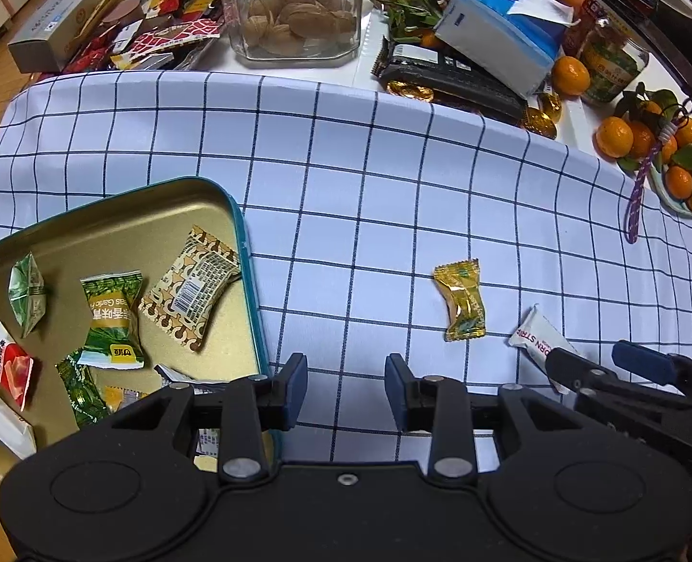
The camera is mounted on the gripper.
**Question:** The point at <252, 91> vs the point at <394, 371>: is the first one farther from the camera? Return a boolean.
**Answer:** true

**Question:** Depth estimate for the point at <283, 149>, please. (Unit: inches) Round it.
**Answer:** 10 inches

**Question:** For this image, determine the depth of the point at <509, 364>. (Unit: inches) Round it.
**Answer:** 9 inches

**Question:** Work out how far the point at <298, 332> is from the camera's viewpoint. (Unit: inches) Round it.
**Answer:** 9 inches

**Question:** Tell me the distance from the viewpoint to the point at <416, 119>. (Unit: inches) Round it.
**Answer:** 9 inches

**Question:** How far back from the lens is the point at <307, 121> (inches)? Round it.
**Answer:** 9 inches

